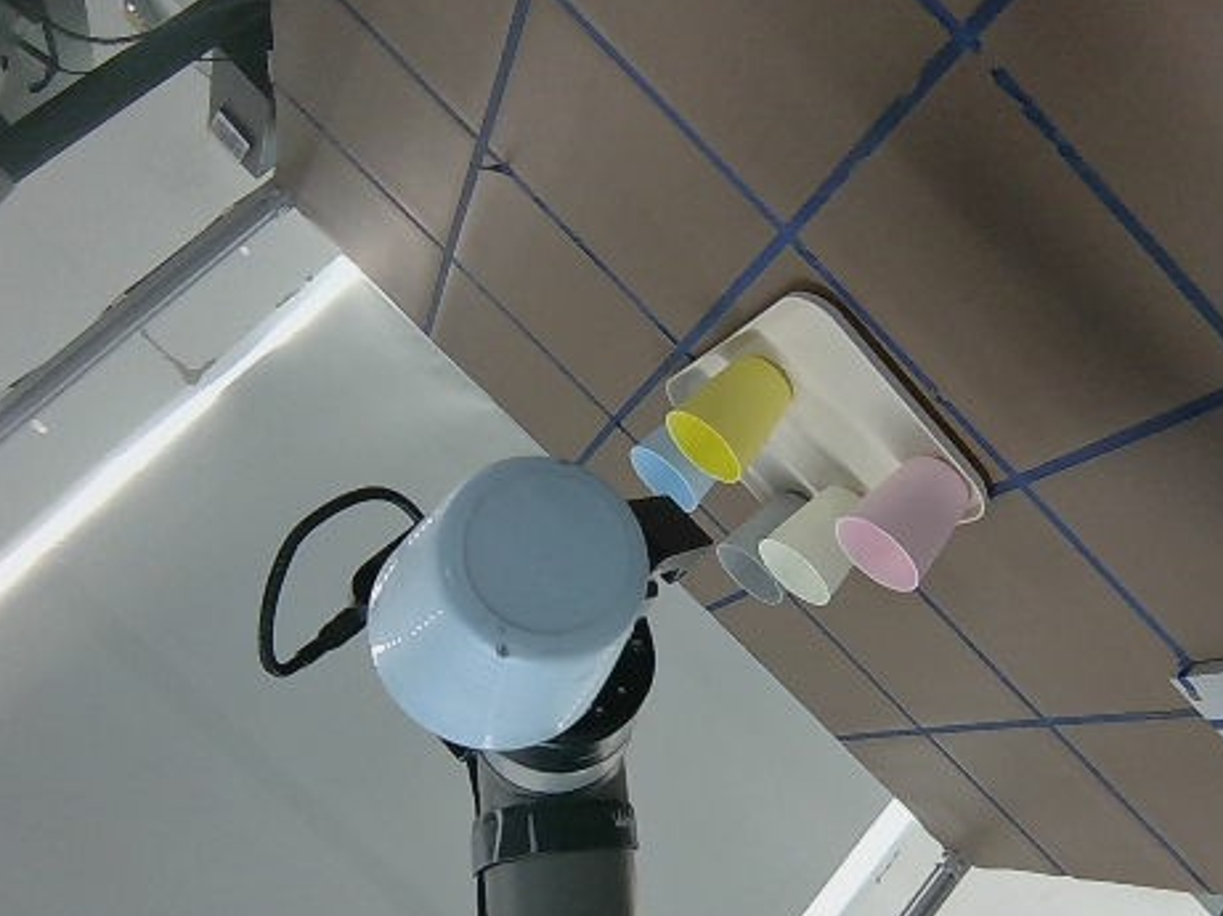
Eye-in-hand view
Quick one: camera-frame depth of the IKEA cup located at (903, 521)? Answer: 89.4 centimetres.
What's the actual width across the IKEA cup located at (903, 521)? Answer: 6.7 centimetres.
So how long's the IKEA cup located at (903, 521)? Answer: 10.3 centimetres.
